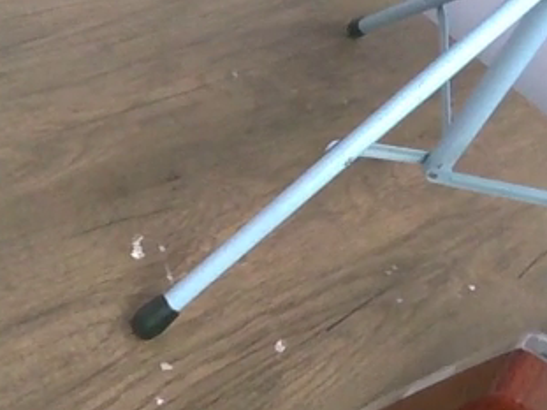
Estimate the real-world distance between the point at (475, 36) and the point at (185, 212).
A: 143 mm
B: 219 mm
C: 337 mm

B: 219 mm

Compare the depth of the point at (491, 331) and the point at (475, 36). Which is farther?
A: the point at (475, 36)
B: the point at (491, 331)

B: the point at (491, 331)

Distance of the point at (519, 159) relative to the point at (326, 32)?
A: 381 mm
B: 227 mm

B: 227 mm

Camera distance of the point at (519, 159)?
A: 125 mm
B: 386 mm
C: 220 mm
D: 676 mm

D: 676 mm

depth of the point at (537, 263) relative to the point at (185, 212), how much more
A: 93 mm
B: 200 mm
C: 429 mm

A: 93 mm

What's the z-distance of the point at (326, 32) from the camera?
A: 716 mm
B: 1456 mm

A: 716 mm

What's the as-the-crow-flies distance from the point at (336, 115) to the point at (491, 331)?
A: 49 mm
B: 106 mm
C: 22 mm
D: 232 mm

D: 232 mm

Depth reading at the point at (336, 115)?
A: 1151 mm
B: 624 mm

B: 624 mm

